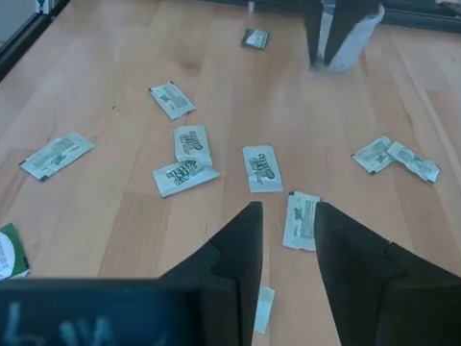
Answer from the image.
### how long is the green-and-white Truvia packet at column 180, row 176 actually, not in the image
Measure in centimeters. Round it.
5 centimeters.

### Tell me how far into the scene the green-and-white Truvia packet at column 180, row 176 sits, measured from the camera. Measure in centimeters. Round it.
32 centimeters.

